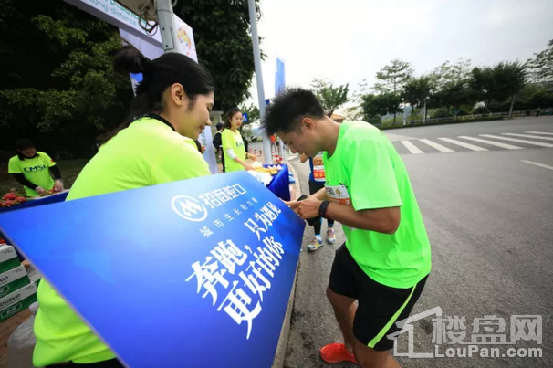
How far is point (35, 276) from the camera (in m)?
2.559
